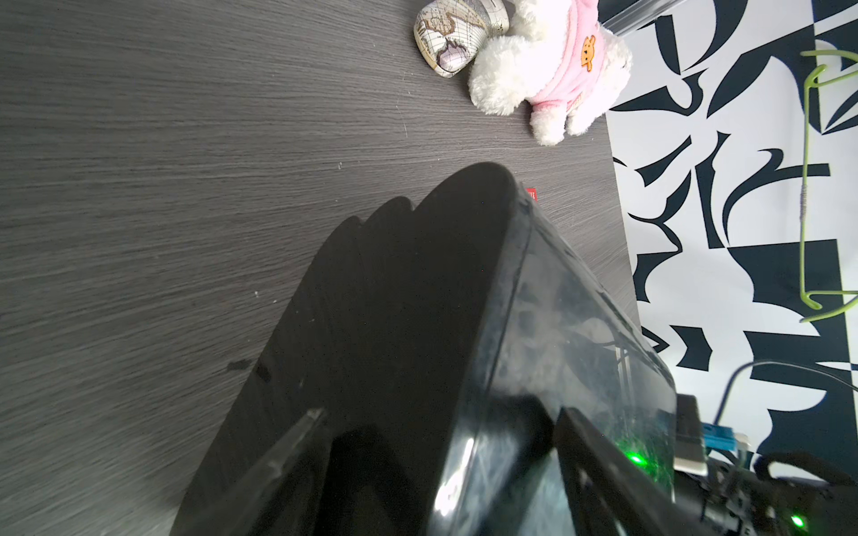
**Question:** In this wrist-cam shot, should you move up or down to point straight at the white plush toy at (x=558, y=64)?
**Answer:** Up

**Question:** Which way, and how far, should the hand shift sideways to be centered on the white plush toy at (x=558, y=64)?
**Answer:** 15.2 centimetres right

